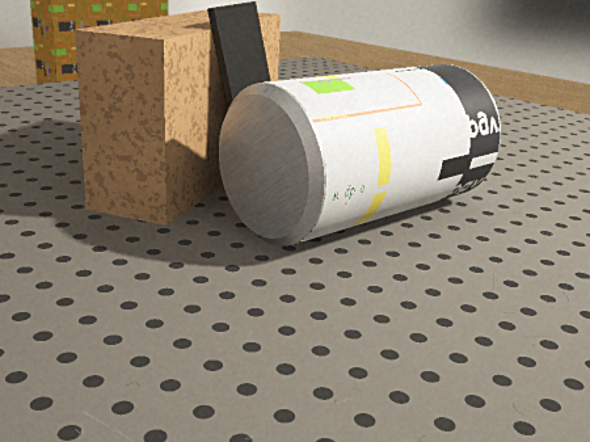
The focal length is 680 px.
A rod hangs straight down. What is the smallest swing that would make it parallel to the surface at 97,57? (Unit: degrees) 0°.
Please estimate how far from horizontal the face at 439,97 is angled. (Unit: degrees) 41°.
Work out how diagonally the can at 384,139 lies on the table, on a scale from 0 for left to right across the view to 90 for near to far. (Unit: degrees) 41°.
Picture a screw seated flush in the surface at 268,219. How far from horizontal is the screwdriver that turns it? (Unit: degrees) 0°.
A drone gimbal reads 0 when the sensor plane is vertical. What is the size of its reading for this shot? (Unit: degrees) 22°.
